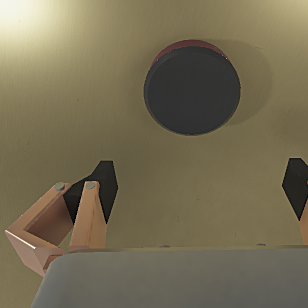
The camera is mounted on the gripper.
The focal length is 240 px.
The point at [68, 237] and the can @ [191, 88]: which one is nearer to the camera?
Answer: The can @ [191, 88].
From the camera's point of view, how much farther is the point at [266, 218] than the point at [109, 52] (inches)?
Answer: 4.5 in.
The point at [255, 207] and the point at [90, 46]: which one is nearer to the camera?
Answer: The point at [90, 46].
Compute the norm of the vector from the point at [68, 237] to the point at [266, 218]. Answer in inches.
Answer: 11.0 in.
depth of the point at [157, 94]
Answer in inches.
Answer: 8.0 in.
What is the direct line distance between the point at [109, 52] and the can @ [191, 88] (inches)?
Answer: 3.4 in.
